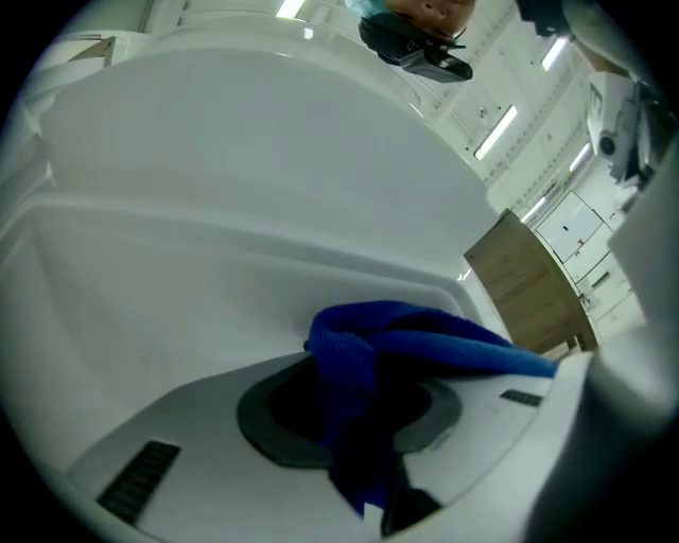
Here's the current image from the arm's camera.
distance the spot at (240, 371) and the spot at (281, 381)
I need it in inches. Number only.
0.9
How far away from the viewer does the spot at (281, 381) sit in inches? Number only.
2.3
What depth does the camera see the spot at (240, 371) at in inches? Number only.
2.4
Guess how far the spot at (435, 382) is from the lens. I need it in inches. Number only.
2.1
